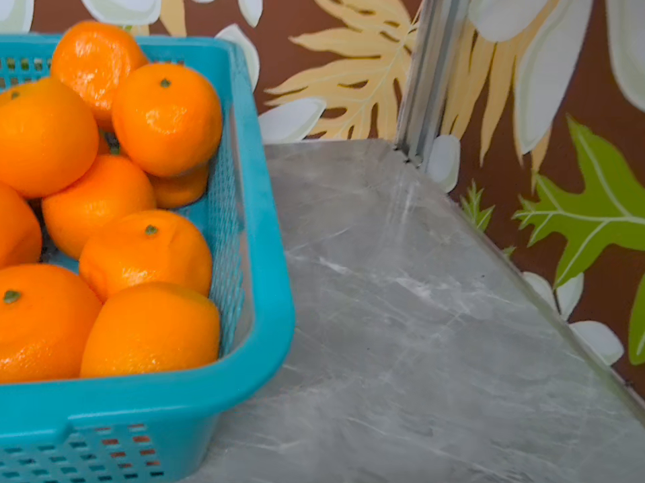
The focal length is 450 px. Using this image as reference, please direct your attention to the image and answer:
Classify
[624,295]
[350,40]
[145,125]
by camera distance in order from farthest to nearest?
[350,40]
[624,295]
[145,125]

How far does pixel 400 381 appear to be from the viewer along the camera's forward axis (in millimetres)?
259

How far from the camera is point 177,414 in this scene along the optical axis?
113mm

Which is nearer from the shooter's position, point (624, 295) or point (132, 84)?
point (132, 84)

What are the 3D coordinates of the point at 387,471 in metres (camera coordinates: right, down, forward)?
(0.030, 0.103, 0.216)

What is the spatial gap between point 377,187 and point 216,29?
0.215 meters

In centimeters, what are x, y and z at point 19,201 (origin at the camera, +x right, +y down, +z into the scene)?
(-17.9, -2.2, 24.9)

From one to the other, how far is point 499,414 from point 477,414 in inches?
0.47

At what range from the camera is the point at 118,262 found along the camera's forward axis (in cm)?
23.0

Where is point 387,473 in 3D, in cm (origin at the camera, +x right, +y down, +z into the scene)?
(3.0, 10.3, 21.5)

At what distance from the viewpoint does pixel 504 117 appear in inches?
17.43

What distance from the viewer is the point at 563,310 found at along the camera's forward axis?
39.6cm

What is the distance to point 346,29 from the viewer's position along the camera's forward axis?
19.20 inches

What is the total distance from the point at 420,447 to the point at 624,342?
202 mm

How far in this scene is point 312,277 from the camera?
32.1 cm

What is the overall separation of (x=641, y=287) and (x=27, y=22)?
53.0cm

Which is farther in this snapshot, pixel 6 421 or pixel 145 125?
pixel 145 125

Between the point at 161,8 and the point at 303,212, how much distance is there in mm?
229

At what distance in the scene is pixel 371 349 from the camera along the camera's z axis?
0.901 ft

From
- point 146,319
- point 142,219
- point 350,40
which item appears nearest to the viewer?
point 146,319

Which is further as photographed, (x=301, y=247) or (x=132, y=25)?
(x=132, y=25)

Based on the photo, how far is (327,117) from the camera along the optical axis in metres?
0.533

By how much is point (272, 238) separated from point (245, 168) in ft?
0.170
